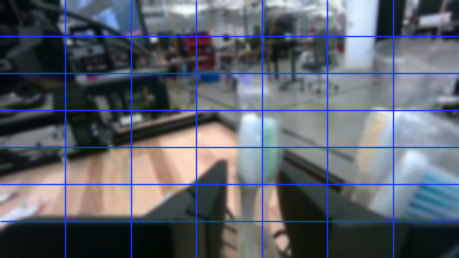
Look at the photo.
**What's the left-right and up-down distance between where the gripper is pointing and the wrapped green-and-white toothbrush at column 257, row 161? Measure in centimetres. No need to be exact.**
right 0 centimeters and up 1 centimeter

